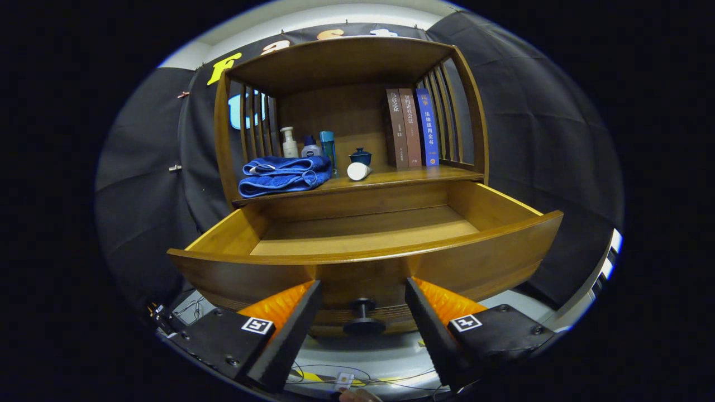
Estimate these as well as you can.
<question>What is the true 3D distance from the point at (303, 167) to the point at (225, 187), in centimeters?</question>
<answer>My estimate is 17.6cm.</answer>
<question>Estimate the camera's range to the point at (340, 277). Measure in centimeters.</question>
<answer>Roughly 12.9cm from the viewpoint.</answer>
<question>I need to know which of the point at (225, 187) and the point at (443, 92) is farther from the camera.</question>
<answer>The point at (443, 92) is further.</answer>
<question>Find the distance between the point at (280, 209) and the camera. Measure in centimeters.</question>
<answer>Maybe 43.7cm.</answer>
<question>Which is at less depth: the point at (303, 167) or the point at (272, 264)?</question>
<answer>That would be the point at (272, 264).</answer>
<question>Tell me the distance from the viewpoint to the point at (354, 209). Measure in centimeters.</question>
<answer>Close to 44.7cm.</answer>
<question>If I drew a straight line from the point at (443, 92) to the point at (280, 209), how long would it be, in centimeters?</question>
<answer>~58.0cm</answer>
